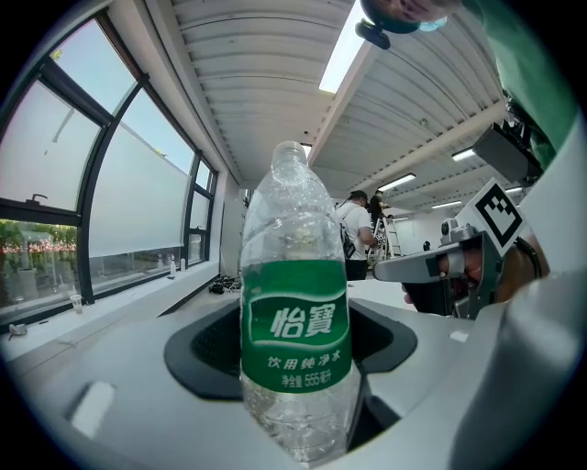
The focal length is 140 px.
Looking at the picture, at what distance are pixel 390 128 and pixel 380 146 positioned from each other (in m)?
0.551

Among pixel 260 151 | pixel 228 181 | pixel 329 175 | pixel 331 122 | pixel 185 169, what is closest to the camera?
pixel 331 122

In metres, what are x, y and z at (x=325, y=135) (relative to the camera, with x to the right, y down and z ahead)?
(0.519, -1.571, 1.932)

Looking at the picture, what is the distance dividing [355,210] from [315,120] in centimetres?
165.7

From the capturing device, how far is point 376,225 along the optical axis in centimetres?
355.3

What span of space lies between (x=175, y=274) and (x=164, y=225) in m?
0.743

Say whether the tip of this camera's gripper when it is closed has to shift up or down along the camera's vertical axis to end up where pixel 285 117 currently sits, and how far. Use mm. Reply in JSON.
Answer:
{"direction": "up", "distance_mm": 1872}

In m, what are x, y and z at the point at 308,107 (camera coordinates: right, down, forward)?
(0.229, -1.809, 1.595)

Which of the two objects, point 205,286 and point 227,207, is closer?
point 205,286

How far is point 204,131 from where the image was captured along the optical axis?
1.729 meters

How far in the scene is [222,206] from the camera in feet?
10.075

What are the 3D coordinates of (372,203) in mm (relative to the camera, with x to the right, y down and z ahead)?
(2376, -889, 3751)

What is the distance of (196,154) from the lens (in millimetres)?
2103

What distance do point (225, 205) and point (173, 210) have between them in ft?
4.607

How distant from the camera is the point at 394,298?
1.783 feet

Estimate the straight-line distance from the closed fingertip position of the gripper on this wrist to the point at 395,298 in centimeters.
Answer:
70.4

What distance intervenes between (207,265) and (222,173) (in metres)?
2.250

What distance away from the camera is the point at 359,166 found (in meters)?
3.144

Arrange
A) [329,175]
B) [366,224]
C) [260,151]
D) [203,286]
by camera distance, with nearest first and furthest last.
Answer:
1. [366,224]
2. [203,286]
3. [260,151]
4. [329,175]

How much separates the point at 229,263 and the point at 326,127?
329.5 centimetres

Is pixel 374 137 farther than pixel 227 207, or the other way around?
pixel 227 207

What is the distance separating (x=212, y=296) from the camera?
6.605 feet

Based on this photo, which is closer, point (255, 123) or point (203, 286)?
point (255, 123)

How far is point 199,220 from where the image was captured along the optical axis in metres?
2.588

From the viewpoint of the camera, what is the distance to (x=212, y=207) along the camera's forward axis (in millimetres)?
3014

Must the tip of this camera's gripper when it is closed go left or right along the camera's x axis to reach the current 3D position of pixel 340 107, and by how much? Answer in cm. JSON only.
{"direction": "right", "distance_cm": 60.0}

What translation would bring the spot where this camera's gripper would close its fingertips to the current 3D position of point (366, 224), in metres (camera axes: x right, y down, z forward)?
(0.721, -0.140, 1.171)
